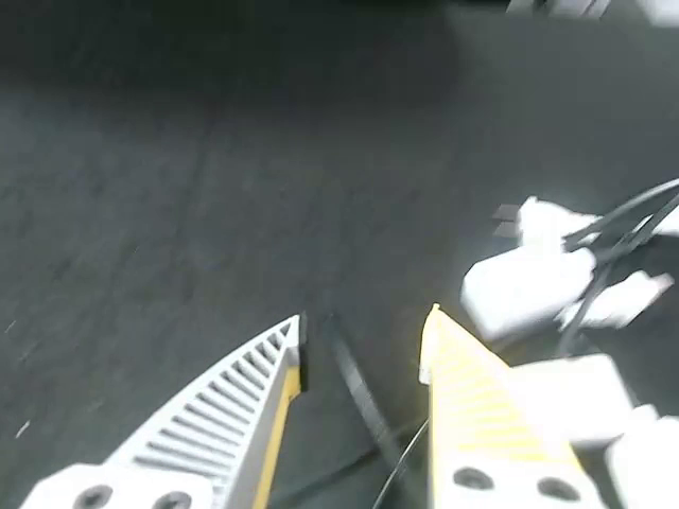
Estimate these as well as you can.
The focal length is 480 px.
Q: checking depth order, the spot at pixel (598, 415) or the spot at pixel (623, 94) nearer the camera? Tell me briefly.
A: The spot at pixel (598, 415), by the look of it.
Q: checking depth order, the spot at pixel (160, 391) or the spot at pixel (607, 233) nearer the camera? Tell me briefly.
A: The spot at pixel (160, 391), by the look of it.
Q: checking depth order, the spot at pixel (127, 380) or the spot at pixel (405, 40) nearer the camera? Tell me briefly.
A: The spot at pixel (127, 380), by the look of it.
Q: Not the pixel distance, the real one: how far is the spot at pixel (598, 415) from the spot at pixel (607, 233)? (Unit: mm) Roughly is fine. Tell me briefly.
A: My estimate is 115 mm.
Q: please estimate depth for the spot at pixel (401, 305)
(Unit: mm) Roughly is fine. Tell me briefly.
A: That's 237 mm.
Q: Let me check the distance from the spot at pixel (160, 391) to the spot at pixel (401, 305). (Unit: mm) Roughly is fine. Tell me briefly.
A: Somewhere around 117 mm.
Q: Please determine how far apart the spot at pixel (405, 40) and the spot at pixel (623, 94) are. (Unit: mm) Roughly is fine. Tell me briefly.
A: Straight line: 159 mm.
